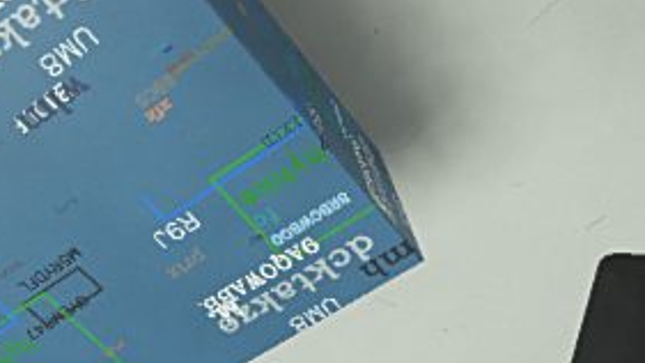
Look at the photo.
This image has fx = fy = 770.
Need the farther of the box at 35,184 and pixel 317,334 from the camera.

Pixel 317,334

Need the farther of pixel 508,233 and pixel 122,81 from the camera.

Pixel 508,233

Need the farther of pixel 526,180 and pixel 327,269 from the camera.

Pixel 526,180

